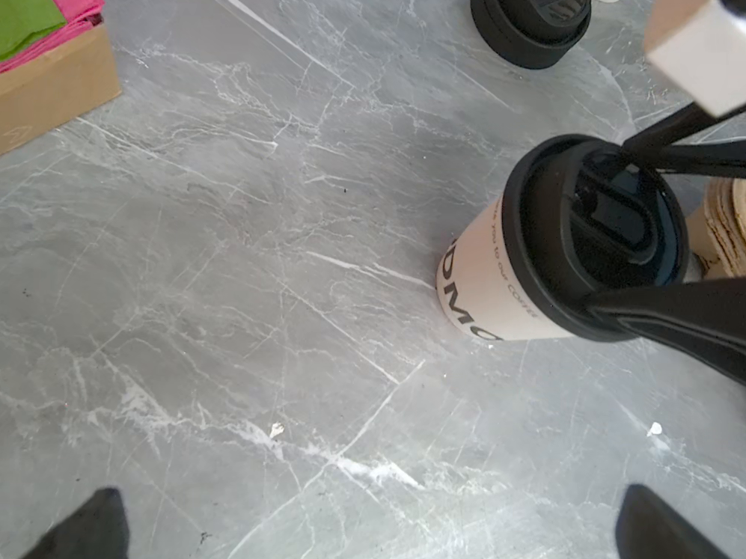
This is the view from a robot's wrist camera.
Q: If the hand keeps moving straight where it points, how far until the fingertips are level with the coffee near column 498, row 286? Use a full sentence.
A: Moving straight along its axis, the tool tip reaches the level of the coffee near column 498, row 286 after 13.1 cm.
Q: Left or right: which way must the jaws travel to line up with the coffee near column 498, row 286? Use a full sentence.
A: The coffee near column 498, row 286 is positioned to the gripper's right.
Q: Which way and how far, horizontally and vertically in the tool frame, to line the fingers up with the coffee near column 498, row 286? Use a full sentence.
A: It's 5.9 cm to the right and 3.7 cm down in the gripper's frame.
